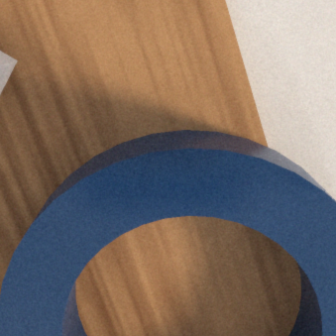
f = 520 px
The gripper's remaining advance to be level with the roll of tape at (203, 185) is 3 centimeters.
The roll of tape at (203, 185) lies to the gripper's right.
